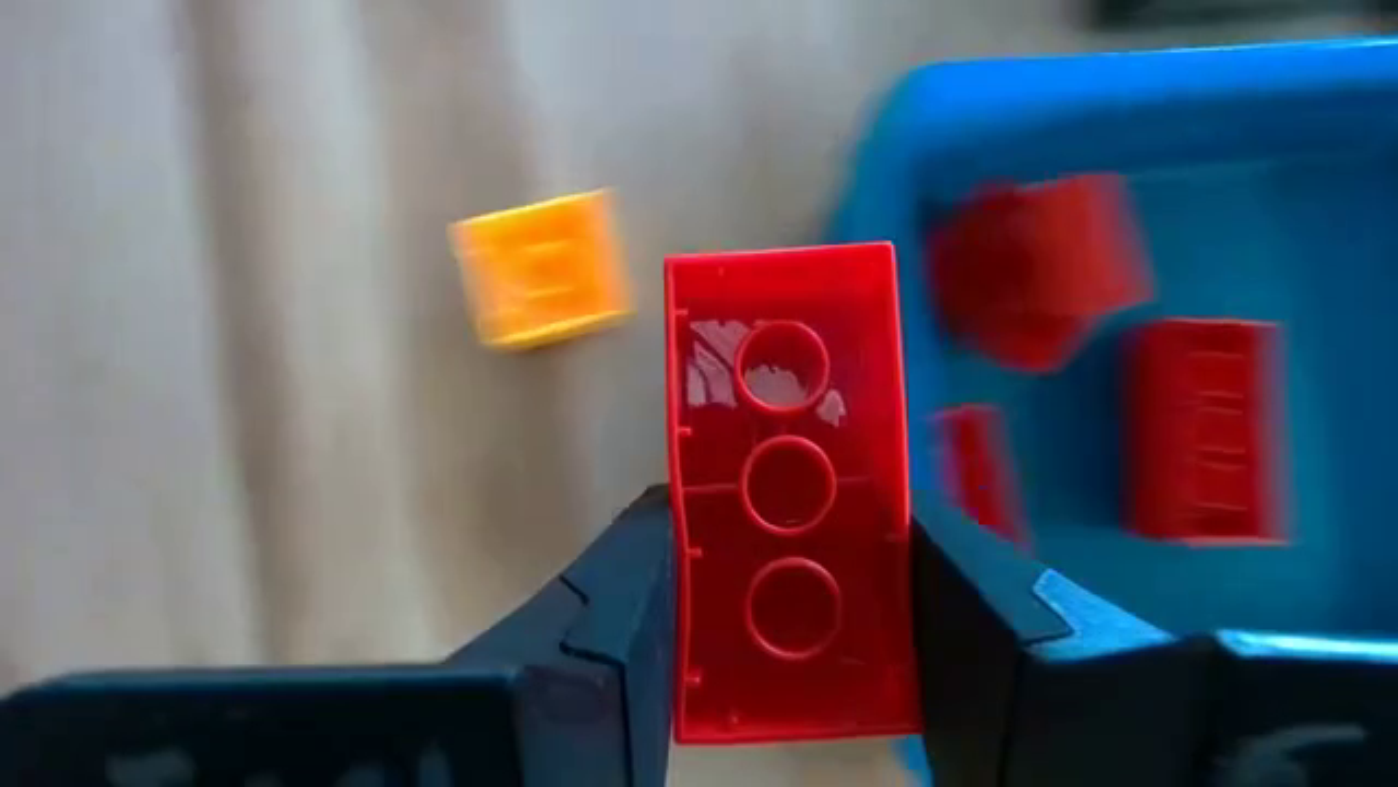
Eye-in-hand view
| width (the red block at pixel column 783, row 361) | 0.031m. |
| the red block at pixel column 783, row 361 size along longest axis | 0.064m. |
| camera-to-orange brick distance | 0.181m. |
